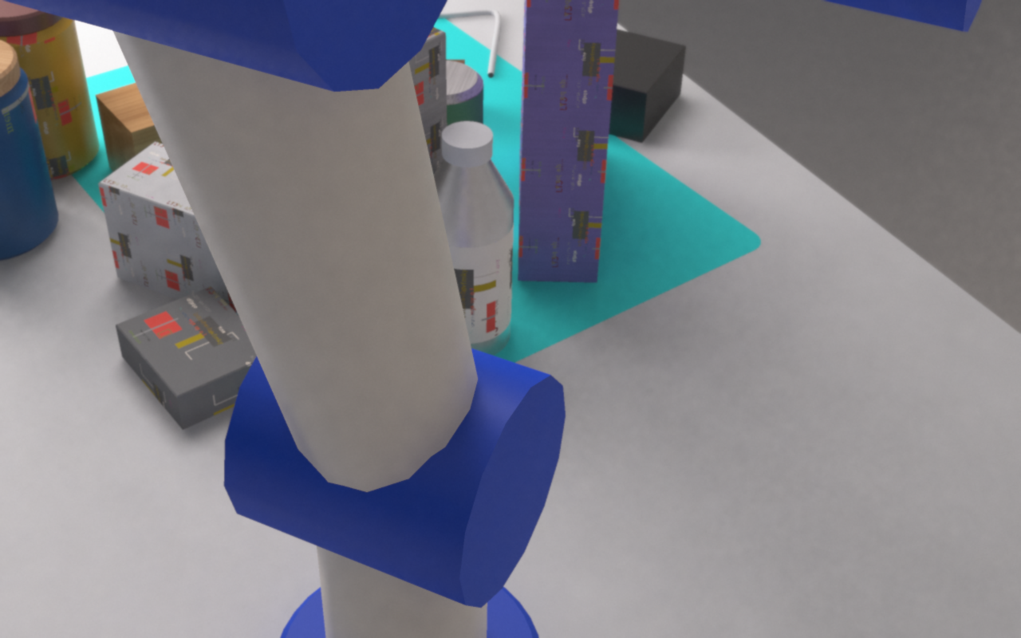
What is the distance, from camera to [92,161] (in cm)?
105.3

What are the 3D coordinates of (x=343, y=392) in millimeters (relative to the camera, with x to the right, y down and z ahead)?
(-57, 25, 471)

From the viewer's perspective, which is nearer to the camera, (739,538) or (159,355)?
(739,538)

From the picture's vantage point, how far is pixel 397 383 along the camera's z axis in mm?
474

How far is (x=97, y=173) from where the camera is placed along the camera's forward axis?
3.414 ft

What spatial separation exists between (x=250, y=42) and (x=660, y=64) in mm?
817

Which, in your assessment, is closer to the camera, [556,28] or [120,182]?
[556,28]

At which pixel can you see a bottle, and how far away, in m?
(478, 232), 0.820 m

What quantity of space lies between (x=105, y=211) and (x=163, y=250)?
0.05 metres

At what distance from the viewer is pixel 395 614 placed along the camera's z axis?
585 mm

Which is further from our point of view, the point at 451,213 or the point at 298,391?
the point at 451,213

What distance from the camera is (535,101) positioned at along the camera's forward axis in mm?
859

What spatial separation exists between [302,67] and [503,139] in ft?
2.56

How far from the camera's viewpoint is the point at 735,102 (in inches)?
106.50

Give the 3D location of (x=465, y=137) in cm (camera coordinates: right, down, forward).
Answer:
(-2.6, -10.6, 80.6)

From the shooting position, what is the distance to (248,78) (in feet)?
1.15

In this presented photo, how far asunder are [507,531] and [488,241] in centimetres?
29.5

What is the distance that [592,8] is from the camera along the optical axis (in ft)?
2.68
